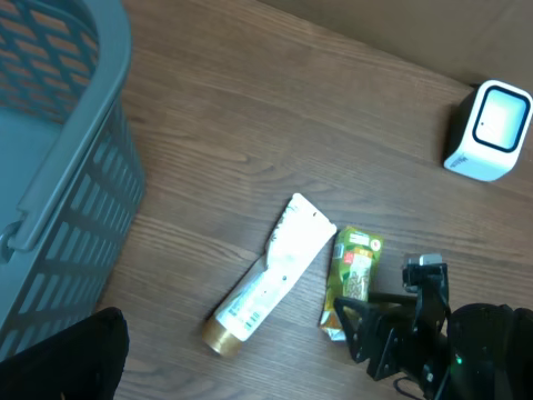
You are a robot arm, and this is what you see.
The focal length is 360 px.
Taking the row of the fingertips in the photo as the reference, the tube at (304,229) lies above it.
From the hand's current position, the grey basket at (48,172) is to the left.
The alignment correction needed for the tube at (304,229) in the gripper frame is 0.3 inches left and 6.5 inches down.
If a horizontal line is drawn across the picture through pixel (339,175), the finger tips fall below it.
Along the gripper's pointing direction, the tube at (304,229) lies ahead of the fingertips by 13.0 inches.
